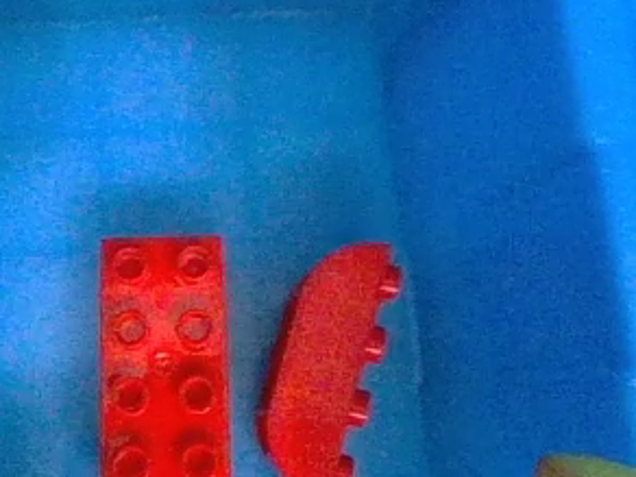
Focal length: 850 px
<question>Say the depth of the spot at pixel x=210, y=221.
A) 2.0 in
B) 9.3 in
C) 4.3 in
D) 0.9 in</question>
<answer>B) 9.3 in</answer>
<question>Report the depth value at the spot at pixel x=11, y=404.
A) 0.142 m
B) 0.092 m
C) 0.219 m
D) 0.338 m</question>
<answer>C) 0.219 m</answer>
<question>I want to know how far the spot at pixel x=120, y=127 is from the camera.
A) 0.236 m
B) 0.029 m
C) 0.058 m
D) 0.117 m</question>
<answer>A) 0.236 m</answer>
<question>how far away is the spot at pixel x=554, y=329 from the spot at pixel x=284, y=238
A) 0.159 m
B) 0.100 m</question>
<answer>B) 0.100 m</answer>
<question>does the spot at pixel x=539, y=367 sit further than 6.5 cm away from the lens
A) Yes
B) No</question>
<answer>A) Yes</answer>
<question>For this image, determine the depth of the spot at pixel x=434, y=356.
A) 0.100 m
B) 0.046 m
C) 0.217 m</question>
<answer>C) 0.217 m</answer>
